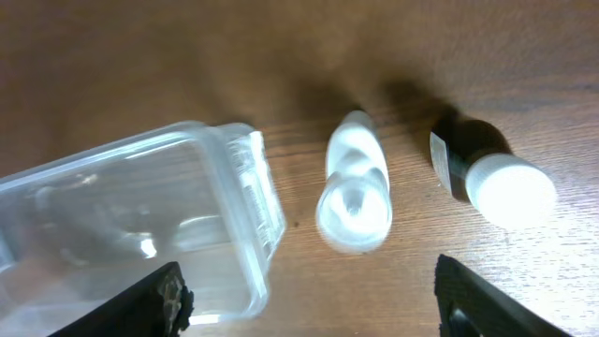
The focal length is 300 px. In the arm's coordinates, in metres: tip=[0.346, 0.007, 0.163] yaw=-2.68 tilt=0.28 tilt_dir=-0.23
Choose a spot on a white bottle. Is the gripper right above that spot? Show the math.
White bottle: pixel (354, 214)
Spot straight below the gripper: (342, 159)
Gap right in the image ≈ 0.015 m
Gap up in the image ≈ -0.004 m
Image right, in the arm's axes = (cos(yaw), sin(yaw)) = (cos(-2.68), sin(-2.68)) = (-0.895, -0.445)
Image up, in the arm's axes = (-sin(yaw), cos(yaw)) = (0.445, -0.895)
Move = gap right · image right + gap up · image up = 0.015 · (-0.895, -0.445) + (-0.004) · (0.445, -0.895) = (-0.015, -0.003) m
Goal = tip + move = (0.346, 0.007) + (-0.015, -0.003) = (0.331, 0.004) m
Distance to move = √((-0.015)² + (-0.003)²) = 0.015 m
Lined up (within 0.02 m)? 0.015 < 0.02, so yes
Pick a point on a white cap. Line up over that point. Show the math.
White cap: pixel (510, 188)
Spot straight below the gripper: (342, 159)
Gap right in the image ≈ 0.082 m
Gap up in the image ≈ 0.016 m (as if seen from straight overhead; perspective puts the point's pixel below the landing spot)
Image right, in the arm's axes = (cos(yaw), sin(yaw)) = (cos(-2.68), sin(-2.68)) = (-0.895, -0.445)
Image up, in the arm's axes = (-sin(yaw), cos(yaw)) = (0.445, -0.895)
Move = gap right · image right + gap up · image up = 0.082 · (-0.895, -0.445) + 0.016 · (0.445, -0.895) = (-0.066, -0.051) m
Goal = tip + move = (0.346, 0.007) + (-0.066, -0.051) = (0.280, -0.044) m
Distance to move = √((-0.066)² + (-0.051)²) = 0.083 m
Lined up to begin with (within 0.02 m)? 0.083 ≥ 0.02, so no
